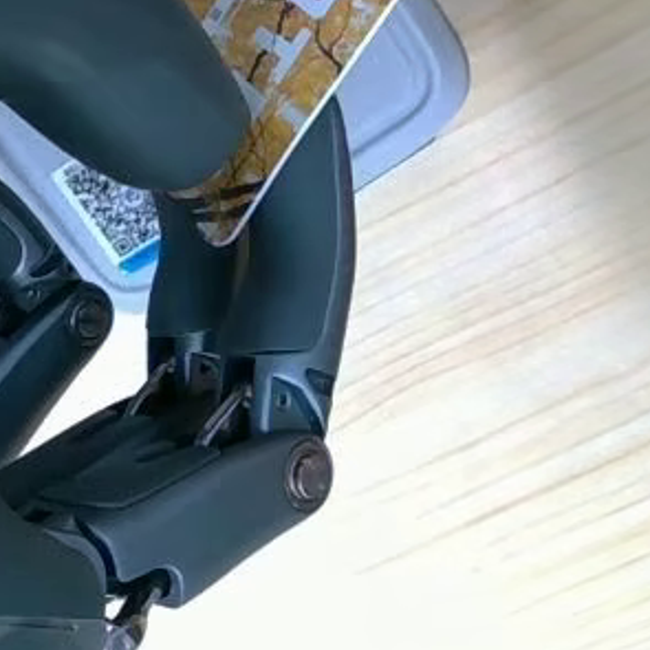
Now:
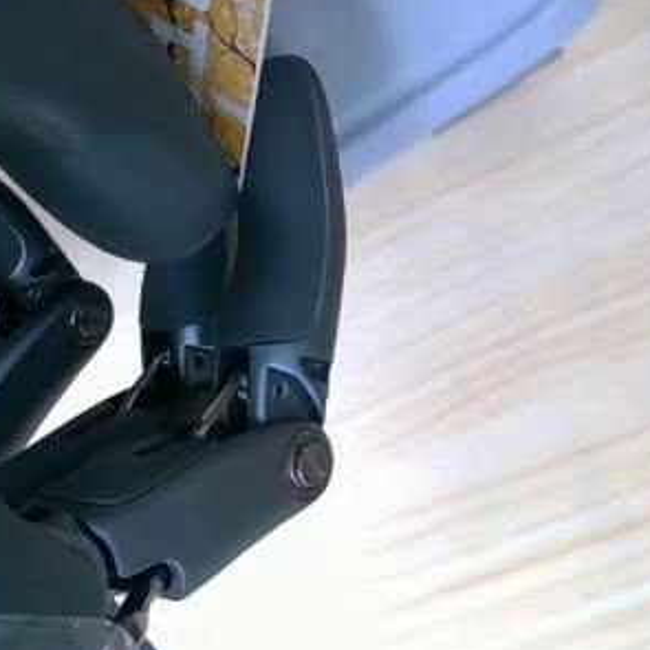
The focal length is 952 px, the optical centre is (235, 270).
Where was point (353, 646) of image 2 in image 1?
[283, 629]
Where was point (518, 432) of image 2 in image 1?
[415, 432]
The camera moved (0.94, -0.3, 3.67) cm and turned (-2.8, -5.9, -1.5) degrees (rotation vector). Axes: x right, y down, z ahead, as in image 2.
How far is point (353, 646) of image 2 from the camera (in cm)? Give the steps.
Same point in image 1: (283, 629)
Lens distortion: small
Without the rotation = (283, 629) rotated by (2.8, 5.9, 1.5) degrees = (372, 582)
Disparity in y = 582 − 646 = -64 px
Pixels from centre = 582 − 270 = 312 px
Depth = (focal length × move down − pixels from centre × move ahead) / disparity = (952 × (-0.3) − 312 × 3.67) / (-64) = (-285.6 − 1145.04) / (-64) = -1430.64 / (-64) = 22.4 cm
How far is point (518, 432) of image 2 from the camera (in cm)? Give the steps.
Same point in image 1: (415, 432)
Lens distortion: small
Without the rotation = (415, 432) rotated by (2.8, 5.9, 1.5) degrees = (513, 394)
Disparity in y = 394 − 432 = -38 px
Pixels from centre = 394 − 270 = 124 px
Depth = (focal length × move down − pixels from centre × move ahead) / disparity = (952 × (-0.3) − 124 × 3.67) / (-38) = (-285.6 − 455.08) / (-38) = -740.68 / (-38) = 19.5 cm
